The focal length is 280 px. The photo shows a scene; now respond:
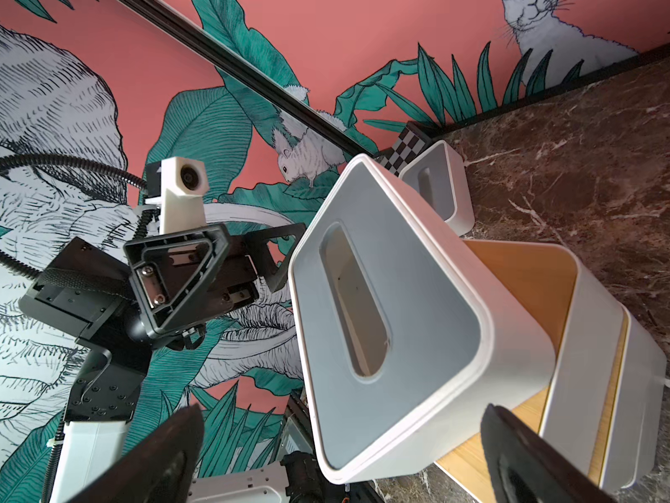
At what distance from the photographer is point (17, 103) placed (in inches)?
20.32

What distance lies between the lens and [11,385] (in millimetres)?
530

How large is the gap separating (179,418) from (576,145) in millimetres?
559

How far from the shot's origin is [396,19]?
478 millimetres

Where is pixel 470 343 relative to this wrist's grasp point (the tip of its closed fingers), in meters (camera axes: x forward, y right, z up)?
(0.013, 0.050, 0.020)

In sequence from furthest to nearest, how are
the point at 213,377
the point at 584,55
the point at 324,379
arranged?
the point at 213,377 > the point at 584,55 > the point at 324,379

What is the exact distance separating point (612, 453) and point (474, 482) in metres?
0.11

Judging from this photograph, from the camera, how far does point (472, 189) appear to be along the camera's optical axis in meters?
0.54

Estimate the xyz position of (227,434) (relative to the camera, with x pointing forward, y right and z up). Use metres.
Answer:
(0.750, -0.289, -0.460)

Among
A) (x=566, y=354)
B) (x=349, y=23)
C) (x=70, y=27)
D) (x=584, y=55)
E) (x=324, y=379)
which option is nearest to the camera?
(x=566, y=354)

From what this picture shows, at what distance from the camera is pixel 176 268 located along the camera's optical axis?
0.20m

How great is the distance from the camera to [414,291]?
0.14 m

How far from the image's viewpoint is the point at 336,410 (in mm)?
158

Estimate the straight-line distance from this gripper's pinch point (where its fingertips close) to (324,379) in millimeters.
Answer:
86

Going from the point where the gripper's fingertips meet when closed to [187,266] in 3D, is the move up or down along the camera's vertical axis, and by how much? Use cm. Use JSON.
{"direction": "up", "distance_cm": 4.3}

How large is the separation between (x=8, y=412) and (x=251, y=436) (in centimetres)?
49.9

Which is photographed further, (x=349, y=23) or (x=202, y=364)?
(x=202, y=364)

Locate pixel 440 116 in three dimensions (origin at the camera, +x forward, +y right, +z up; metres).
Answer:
(0.646, 0.242, 0.285)

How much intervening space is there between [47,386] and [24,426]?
0.07 meters

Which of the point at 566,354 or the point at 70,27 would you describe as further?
the point at 70,27

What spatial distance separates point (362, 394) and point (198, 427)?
0.270ft

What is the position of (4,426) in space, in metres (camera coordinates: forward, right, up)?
(0.527, -0.620, -0.306)

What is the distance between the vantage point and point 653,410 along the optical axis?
0.25m

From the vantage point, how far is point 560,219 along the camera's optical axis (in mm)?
402

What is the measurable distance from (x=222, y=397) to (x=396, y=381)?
2.461 ft

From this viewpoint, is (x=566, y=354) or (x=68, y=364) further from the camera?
(x=68, y=364)

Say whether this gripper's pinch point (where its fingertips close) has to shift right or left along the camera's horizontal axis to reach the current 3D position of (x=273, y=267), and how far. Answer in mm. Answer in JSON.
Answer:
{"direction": "left", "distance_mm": 65}
